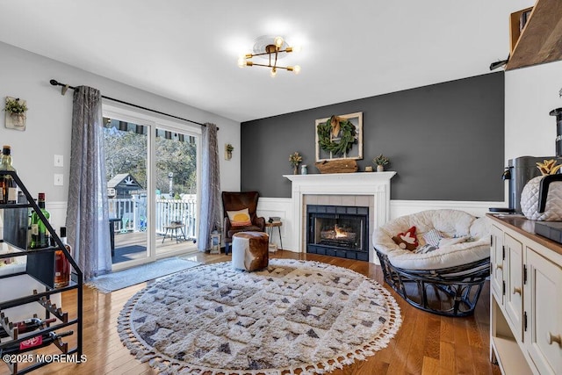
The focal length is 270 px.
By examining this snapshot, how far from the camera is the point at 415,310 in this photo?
241cm

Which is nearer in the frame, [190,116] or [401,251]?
[401,251]

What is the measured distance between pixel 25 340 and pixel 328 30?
120 inches

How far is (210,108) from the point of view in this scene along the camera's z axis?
15.5 ft

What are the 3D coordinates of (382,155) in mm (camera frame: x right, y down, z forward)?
(1531, -477, 4031)

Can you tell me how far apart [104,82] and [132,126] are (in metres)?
0.63

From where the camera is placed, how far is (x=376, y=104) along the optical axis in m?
4.14

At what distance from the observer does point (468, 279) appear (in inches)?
89.7

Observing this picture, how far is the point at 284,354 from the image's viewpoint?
1724 mm

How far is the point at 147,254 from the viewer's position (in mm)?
4012

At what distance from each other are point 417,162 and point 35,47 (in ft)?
15.5

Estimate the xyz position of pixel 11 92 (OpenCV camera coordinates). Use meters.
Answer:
(-2.72, -0.96, 2.70)

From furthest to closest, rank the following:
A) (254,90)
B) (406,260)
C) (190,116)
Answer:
(190,116)
(254,90)
(406,260)

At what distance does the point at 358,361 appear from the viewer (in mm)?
1682

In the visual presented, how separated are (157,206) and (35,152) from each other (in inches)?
66.7

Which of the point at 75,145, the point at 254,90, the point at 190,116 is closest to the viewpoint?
the point at 75,145

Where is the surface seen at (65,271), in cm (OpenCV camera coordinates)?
(-145, 57, 180)

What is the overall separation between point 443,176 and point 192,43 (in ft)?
11.4

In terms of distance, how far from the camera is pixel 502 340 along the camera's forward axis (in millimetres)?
1620

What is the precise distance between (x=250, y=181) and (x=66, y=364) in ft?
13.6

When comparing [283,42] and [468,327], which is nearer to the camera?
[468,327]

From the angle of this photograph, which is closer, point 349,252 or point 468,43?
point 468,43

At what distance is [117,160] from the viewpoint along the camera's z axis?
147 inches
